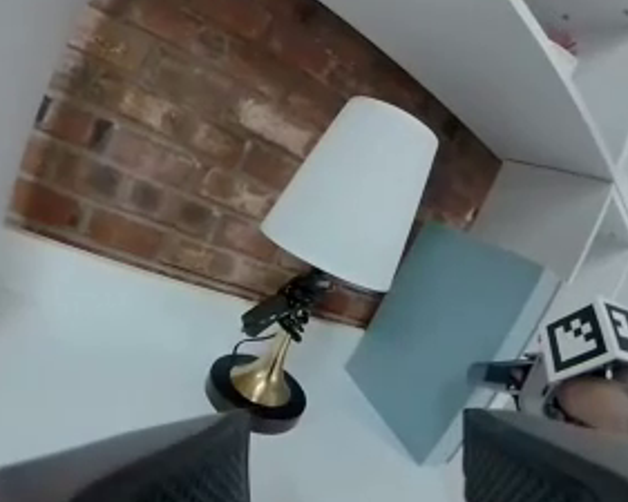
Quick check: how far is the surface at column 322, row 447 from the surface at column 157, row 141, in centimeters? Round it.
Roughly 46 centimeters
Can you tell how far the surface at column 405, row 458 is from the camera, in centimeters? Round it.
Roughly 42 centimeters
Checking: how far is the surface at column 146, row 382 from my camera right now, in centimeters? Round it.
Roughly 35 centimeters
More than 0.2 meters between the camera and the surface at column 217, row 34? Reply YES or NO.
YES
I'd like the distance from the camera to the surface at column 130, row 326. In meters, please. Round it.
Roughly 0.42 meters
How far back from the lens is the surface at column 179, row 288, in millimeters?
Roughly 453 millimeters
